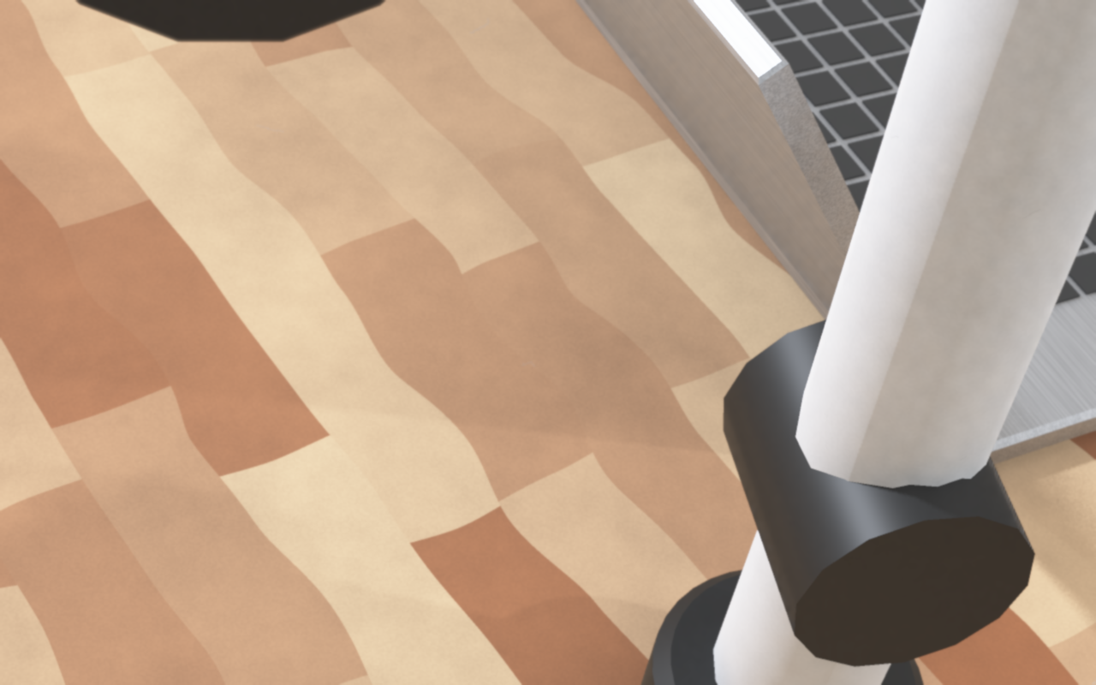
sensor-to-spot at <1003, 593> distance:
43.4 centimeters.
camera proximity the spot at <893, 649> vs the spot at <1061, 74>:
The spot at <1061, 74>.
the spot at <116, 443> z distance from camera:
56.3 centimeters.
